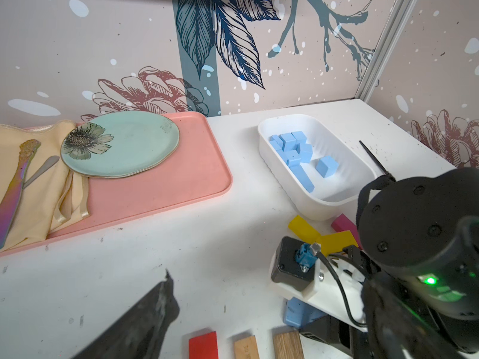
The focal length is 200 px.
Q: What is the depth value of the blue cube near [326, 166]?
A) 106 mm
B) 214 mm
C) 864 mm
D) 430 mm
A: D
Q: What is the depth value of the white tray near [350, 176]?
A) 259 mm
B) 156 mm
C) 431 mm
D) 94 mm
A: C
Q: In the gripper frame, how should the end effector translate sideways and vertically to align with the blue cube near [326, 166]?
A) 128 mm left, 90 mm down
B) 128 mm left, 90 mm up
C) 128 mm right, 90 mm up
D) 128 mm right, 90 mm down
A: D
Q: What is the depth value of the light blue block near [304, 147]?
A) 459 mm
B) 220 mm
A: A
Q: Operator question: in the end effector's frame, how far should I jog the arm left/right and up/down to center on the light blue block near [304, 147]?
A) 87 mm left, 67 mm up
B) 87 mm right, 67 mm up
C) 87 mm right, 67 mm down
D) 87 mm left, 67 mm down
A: C
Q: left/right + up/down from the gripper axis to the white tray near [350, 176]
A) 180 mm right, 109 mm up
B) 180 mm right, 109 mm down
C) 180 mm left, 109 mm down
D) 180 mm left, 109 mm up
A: B
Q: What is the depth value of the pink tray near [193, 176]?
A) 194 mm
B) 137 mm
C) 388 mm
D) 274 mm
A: C
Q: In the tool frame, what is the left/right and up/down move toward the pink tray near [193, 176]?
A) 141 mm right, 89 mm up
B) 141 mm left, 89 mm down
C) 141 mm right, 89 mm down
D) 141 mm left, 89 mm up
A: B
